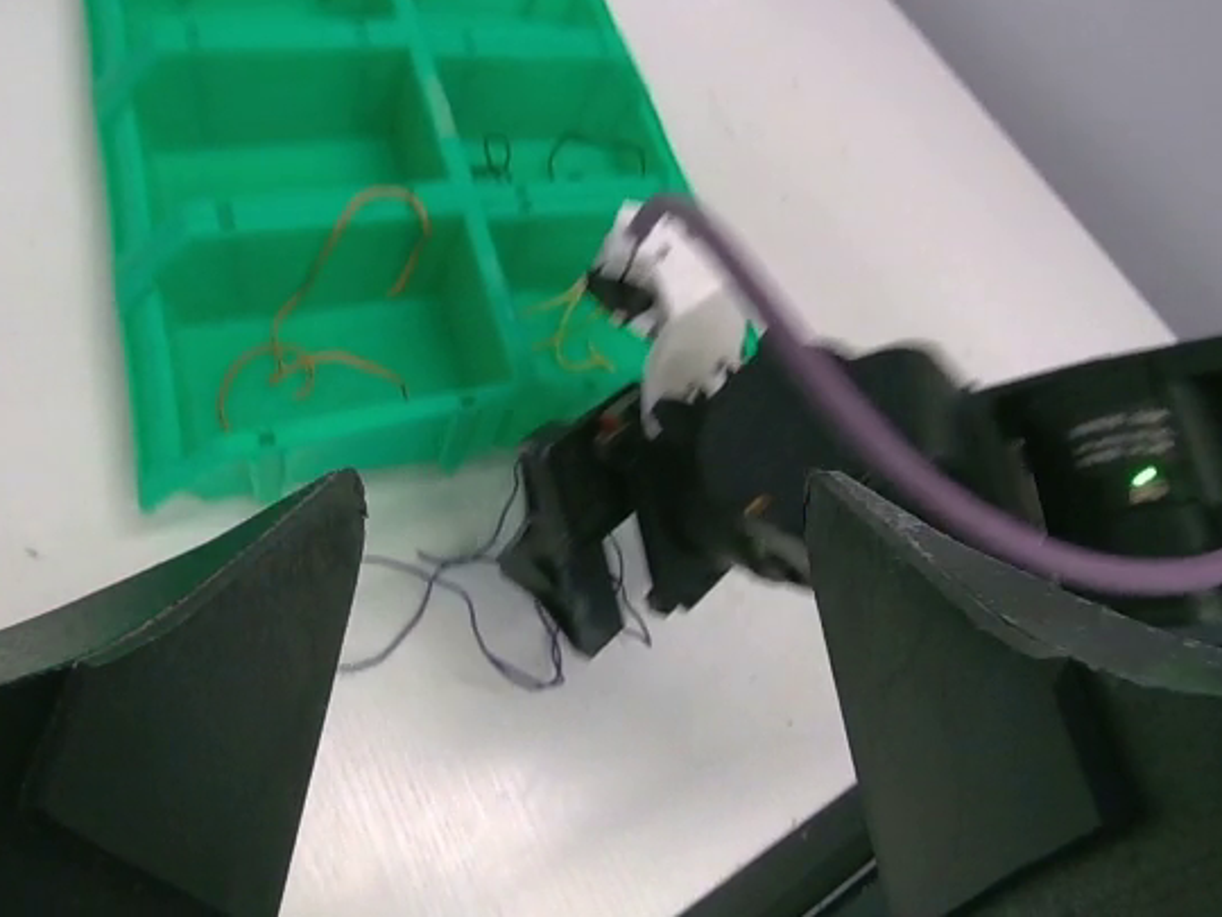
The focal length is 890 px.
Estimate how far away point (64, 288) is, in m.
0.46
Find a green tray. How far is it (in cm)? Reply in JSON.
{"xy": [302, 55], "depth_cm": 48.4}
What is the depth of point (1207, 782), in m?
0.05
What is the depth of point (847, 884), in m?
0.43
